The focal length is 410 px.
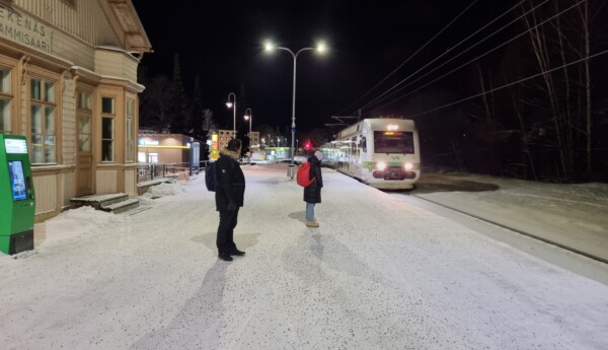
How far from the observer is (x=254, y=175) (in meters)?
26.8

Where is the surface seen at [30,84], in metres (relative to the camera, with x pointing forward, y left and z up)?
(8.23, 5.55, 1.83)

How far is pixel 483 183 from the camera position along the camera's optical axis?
77.9 ft

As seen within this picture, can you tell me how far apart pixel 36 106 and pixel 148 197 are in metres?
5.46

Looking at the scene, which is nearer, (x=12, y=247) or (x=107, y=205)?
(x=12, y=247)

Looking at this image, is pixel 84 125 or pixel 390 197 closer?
pixel 84 125

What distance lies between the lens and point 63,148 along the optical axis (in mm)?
9391

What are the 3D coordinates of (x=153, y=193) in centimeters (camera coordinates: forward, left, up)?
(1435, 533, -65)

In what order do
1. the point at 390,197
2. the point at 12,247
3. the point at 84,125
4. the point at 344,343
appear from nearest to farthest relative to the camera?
the point at 344,343, the point at 12,247, the point at 84,125, the point at 390,197

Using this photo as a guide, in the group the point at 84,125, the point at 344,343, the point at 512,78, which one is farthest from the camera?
the point at 512,78

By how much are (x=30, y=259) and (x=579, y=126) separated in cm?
2878

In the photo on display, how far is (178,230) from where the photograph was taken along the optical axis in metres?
8.45

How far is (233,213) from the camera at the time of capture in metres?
6.27

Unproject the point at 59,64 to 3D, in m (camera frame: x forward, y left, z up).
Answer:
(8.90, 5.37, 2.42)

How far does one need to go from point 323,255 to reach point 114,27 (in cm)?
1011

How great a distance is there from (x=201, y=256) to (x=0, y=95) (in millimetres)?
4808

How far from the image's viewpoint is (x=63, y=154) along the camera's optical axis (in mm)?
9375

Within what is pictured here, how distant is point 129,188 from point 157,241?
5446 millimetres

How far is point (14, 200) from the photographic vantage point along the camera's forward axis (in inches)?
234

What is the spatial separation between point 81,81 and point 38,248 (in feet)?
17.3

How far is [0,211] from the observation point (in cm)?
601

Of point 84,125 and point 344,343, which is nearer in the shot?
point 344,343

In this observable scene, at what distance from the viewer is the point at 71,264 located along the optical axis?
5.89 meters
